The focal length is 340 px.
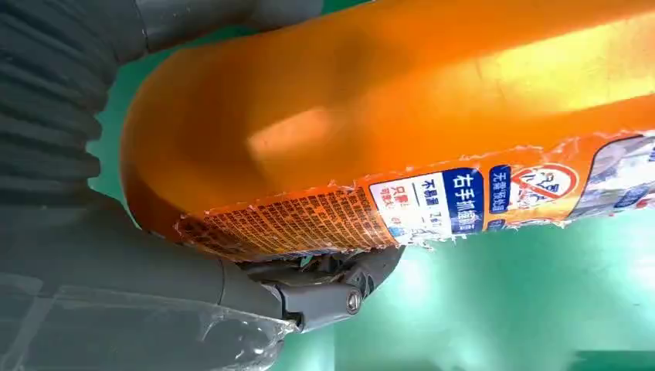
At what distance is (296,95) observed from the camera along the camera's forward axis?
0.277 ft

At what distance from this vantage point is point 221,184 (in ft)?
0.309

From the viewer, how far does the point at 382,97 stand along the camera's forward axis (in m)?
0.079

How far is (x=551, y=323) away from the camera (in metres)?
0.262

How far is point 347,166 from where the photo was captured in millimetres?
86

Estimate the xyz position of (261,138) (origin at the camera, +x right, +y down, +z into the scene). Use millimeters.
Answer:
(-17, -13, 88)

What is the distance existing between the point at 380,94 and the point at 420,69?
0.034 ft

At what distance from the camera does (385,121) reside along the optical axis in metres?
0.080

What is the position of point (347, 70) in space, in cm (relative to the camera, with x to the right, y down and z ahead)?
(0.5, -2.8, 8.1)

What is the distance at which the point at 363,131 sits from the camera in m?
0.082

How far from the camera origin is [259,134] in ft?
0.287

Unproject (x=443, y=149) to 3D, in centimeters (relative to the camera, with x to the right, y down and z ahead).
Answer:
(2.8, -0.9, 8.0)

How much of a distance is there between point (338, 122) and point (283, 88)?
0.017 meters

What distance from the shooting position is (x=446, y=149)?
0.080 metres

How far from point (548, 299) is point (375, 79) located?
0.237m
